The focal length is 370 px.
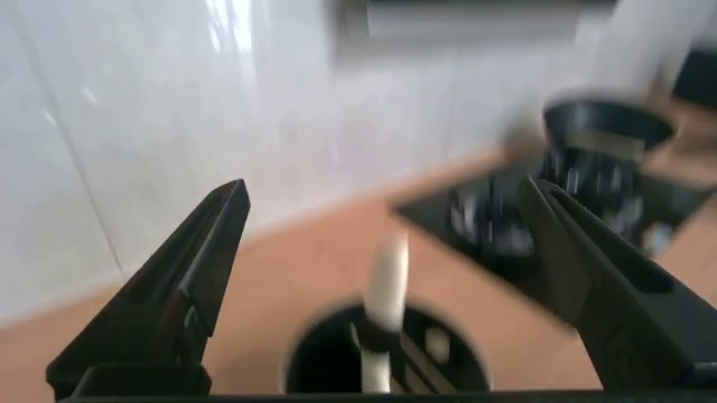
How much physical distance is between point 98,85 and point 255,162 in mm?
238

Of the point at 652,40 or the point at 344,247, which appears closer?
the point at 344,247

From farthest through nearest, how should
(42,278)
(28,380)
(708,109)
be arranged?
(708,109)
(42,278)
(28,380)

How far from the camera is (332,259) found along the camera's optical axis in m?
0.624

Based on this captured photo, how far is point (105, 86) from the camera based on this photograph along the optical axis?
1.465ft

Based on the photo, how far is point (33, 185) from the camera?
17.68 inches

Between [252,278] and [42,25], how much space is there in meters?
0.397

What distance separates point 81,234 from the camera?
50.7cm

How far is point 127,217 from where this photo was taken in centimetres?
53.3

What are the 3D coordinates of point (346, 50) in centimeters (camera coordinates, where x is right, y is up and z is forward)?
(-1.3, 26.6, 61.7)

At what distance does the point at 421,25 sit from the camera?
0.565m

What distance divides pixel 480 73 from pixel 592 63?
0.549 meters

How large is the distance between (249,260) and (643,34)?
143.7 cm

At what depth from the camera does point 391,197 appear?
0.820 metres

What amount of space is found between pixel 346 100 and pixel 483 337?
1.473ft

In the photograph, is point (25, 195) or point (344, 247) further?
point (344, 247)

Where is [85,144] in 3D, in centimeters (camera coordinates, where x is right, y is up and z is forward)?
(-34.1, 8.0, 46.1)

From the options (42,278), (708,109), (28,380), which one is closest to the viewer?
(28,380)

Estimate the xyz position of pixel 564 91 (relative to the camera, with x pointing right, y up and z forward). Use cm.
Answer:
(63.7, 35.5, 110.0)

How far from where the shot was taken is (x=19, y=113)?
412mm

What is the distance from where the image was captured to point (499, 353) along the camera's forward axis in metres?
0.467

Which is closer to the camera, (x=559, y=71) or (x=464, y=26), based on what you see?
(x=464, y=26)

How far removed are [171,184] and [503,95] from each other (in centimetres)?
81.5
